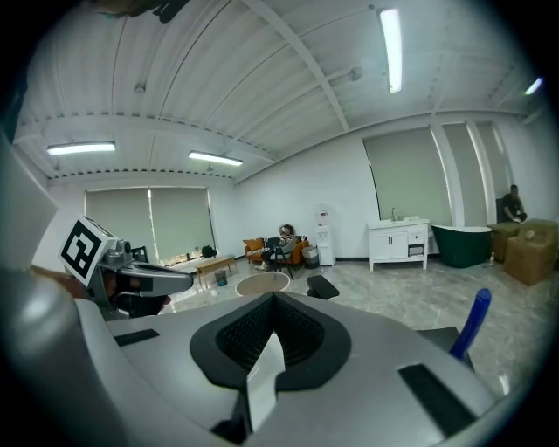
d(the surface at [350, 176], the surface at [196, 171]) - 3.81 metres.
measured distance the surface at [168, 164] to the surface at [218, 139] - 1.56 metres.
the surface at [218, 139] camera range - 1.97 metres.
closer one (the surface at [350, 176], the surface at [196, 171]) - The surface at [350, 176].
the surface at [202, 195] distance from viewpoint - 3.56 metres.
